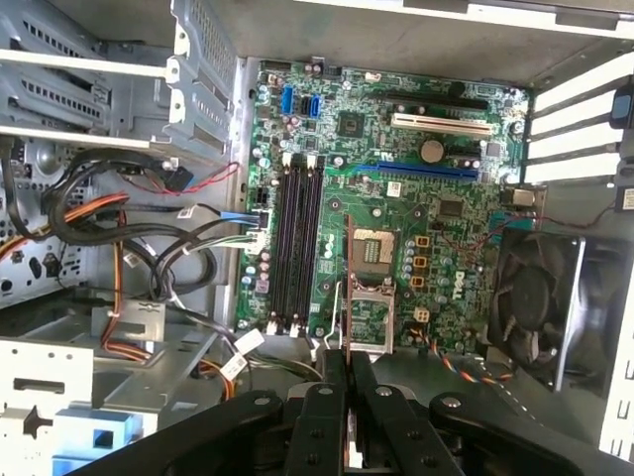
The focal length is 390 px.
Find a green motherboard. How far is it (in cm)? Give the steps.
Location: (410, 156)
Opposite edges: (249, 194), (499, 224)
Size in the image = √((499 − 249)² + (224 − 194)²) = 252 px
True size ≈ 22.8 cm
Distance from the camera = focal length × true size / size in the image = 390 × 22.8 / 252 = 35.3 cm
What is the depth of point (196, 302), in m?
0.373
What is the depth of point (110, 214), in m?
0.351
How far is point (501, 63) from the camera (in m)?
0.307
